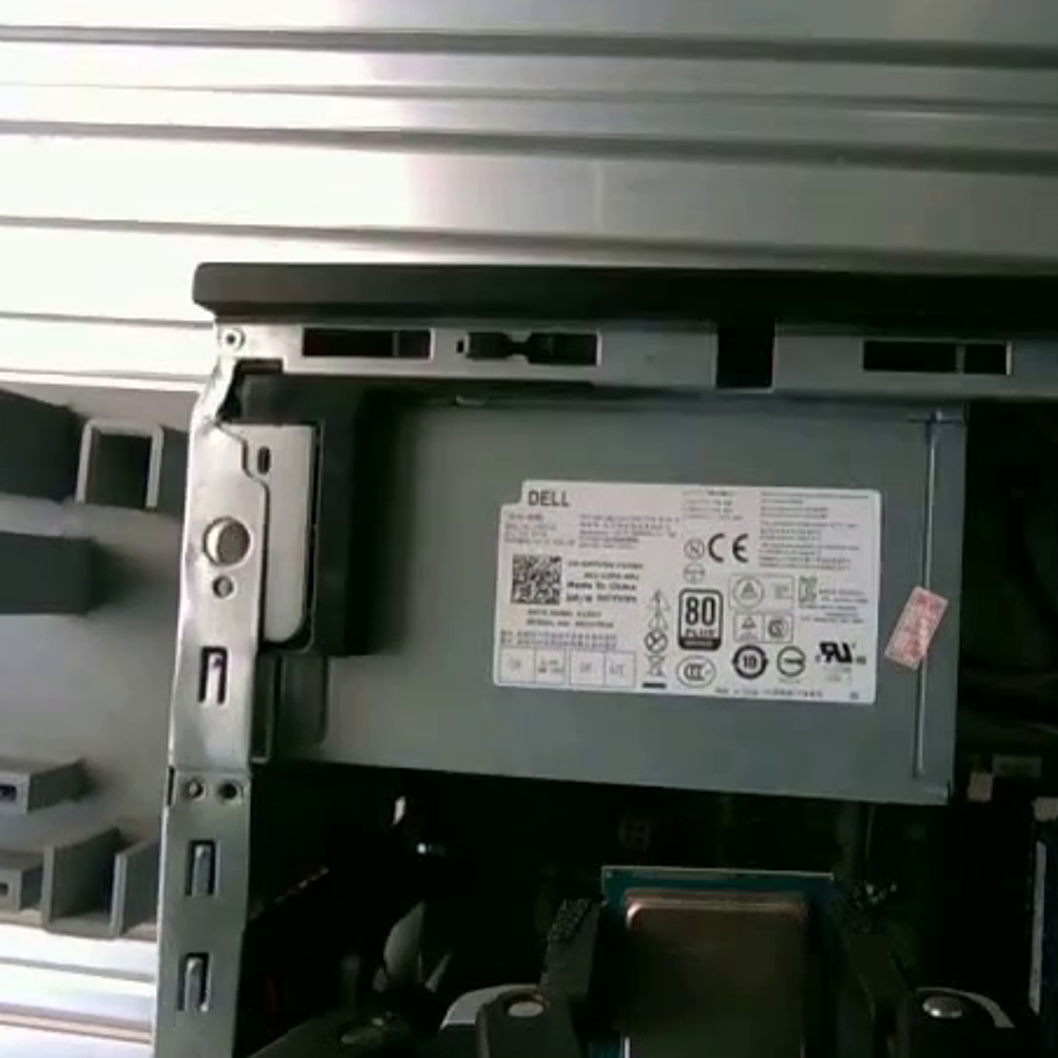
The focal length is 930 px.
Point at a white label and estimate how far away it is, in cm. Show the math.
Location: (701, 591)
Endpoints: (498, 585), (877, 597)
Span in pixels = √((877 − 498)² + (597 − 585)²) = 379 px
Actual span ≈ 7.7 cm
Distance = focal length × actual span / span in pixels = 930 × 7.7 / 379 = 18.9 cm
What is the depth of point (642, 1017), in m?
0.149
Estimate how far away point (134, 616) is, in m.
0.360
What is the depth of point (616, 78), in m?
0.353
